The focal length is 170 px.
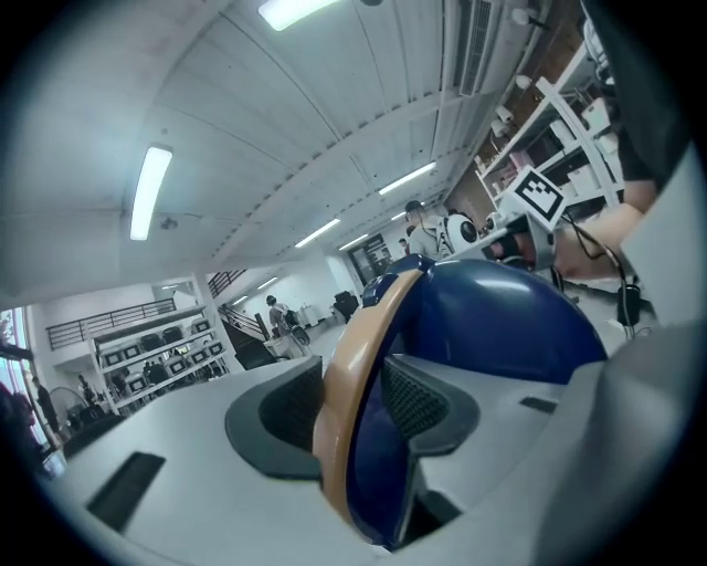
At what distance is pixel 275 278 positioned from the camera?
5.272 meters

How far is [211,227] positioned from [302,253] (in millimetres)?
2900

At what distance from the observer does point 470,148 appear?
2754 millimetres

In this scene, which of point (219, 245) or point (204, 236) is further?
point (219, 245)

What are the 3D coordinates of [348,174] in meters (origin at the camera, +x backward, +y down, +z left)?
(-2.579, -1.750, 0.049)

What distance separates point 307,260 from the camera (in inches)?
197.16

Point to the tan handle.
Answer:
(351, 376)

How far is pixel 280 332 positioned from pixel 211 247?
2.094 meters

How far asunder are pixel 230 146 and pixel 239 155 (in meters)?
0.157

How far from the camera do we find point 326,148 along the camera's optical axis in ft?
5.994

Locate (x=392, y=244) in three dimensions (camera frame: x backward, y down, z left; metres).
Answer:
(-5.218, -1.026, -1.328)

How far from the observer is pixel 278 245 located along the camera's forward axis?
4.136 metres

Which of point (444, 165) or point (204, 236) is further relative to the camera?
point (444, 165)

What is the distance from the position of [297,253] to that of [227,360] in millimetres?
3365

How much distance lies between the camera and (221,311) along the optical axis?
17.621ft

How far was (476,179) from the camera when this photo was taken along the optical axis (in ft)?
10.365

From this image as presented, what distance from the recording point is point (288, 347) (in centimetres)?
304.9

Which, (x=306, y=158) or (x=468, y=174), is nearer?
(x=306, y=158)
